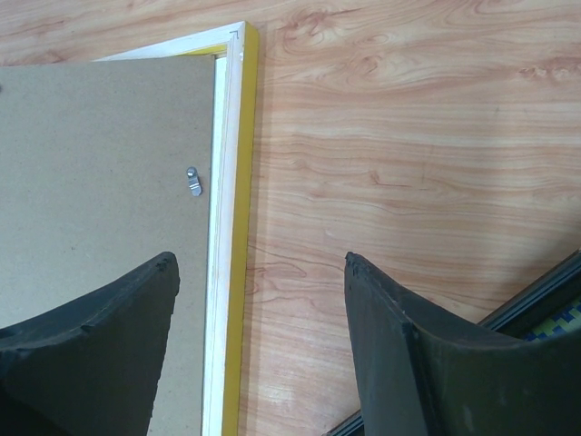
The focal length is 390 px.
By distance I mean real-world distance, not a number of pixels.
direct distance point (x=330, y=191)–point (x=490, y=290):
11 cm
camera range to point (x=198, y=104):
30 cm
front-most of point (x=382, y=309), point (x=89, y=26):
point (x=382, y=309)
